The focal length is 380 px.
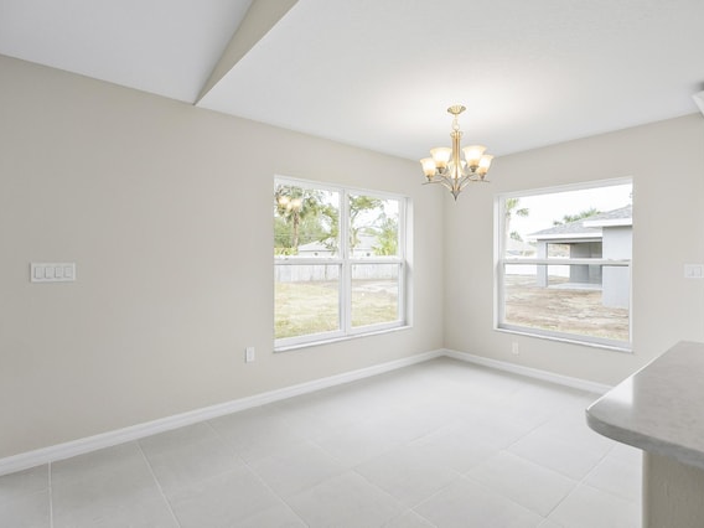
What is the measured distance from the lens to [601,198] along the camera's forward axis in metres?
3.79

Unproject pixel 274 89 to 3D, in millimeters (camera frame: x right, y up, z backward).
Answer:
(-552, 1238, -2727)

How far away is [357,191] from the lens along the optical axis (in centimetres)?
417

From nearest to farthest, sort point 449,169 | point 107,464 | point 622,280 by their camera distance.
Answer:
point 107,464 < point 449,169 < point 622,280

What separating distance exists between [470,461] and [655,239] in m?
2.59

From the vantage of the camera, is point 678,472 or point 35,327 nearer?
point 678,472

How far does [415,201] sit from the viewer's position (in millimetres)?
4694

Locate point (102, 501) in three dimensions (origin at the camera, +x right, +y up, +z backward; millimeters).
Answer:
(-1337, -1270, -2048)

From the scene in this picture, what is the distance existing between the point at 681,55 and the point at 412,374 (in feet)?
11.1

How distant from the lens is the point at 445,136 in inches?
147

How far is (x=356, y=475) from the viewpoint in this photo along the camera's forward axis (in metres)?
2.29

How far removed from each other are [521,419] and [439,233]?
99.1 inches

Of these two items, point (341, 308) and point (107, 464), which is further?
point (341, 308)

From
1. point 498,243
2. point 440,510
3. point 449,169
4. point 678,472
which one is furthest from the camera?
point 498,243

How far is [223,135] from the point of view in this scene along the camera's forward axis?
10.4 ft

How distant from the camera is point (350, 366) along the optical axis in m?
4.05

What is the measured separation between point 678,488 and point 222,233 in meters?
3.04

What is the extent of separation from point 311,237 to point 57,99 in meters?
2.19

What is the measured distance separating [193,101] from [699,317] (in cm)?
441

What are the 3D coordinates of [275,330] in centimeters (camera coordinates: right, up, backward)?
(-72, -62, -361)

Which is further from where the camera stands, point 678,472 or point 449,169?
point 449,169

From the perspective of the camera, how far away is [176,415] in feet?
9.64

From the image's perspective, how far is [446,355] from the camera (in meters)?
4.98
